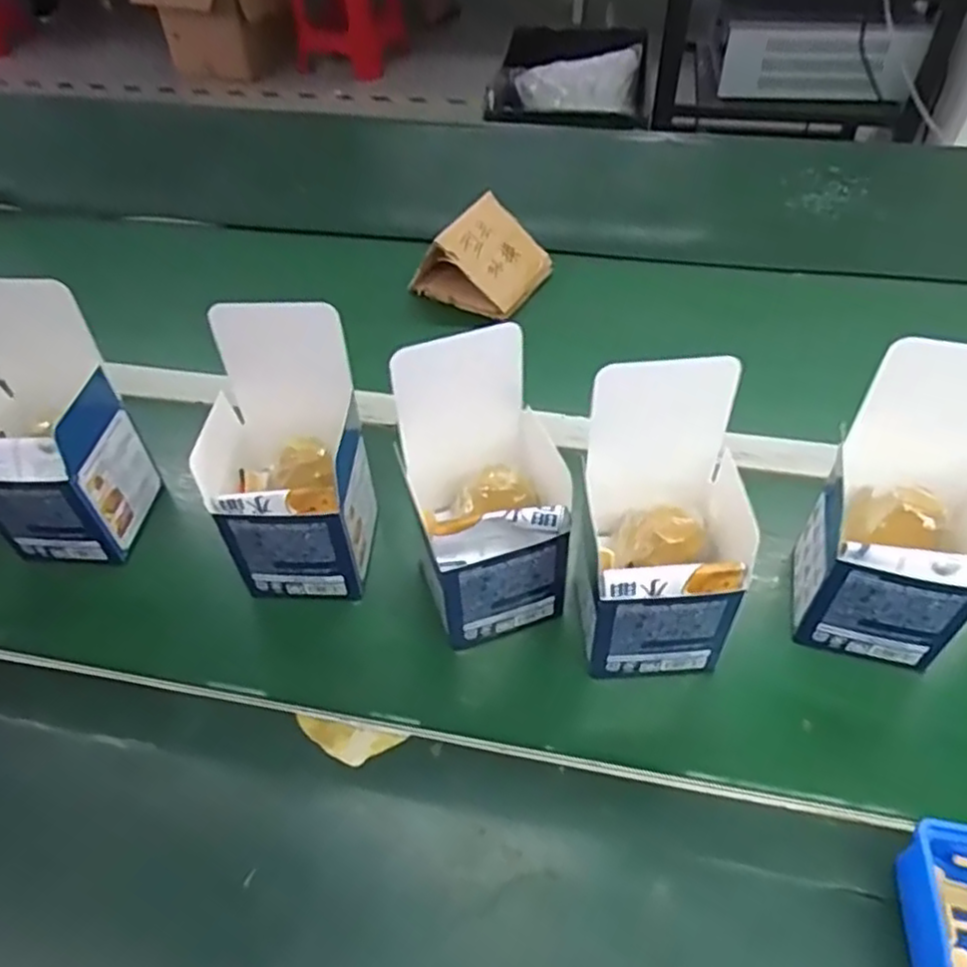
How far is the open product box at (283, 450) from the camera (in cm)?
48.5
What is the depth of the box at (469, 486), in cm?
45.4
